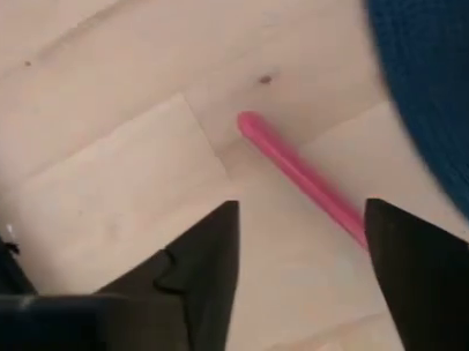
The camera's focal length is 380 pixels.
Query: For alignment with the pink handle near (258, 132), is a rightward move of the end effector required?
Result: no
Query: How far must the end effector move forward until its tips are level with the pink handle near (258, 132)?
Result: Something like 0.063 meters.
